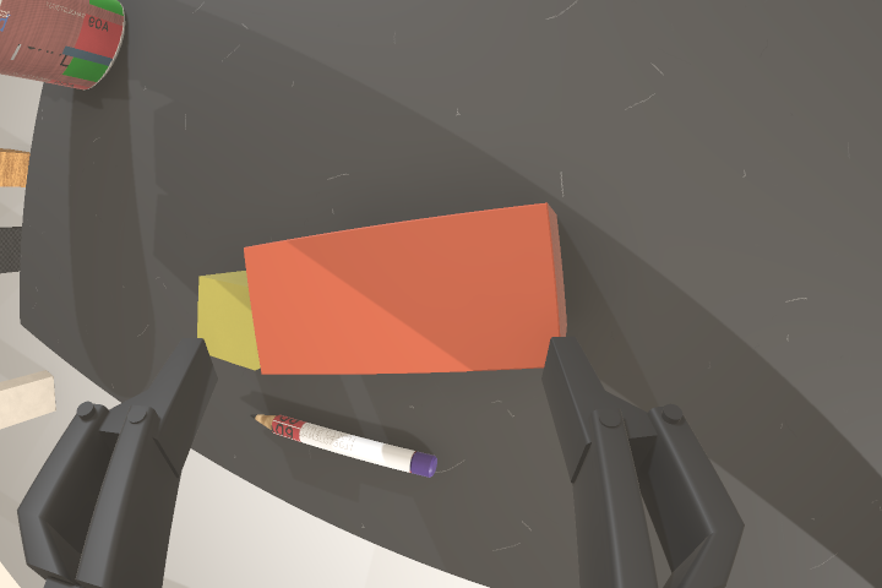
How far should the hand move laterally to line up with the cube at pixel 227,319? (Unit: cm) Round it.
Left by 7 centimeters.
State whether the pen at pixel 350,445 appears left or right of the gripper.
Left.
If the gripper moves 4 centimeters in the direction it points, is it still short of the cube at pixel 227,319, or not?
Yep.
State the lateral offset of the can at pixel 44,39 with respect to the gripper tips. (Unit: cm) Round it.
Left by 22 centimeters.
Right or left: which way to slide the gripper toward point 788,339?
Right.
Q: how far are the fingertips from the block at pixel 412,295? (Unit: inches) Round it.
1 inch.
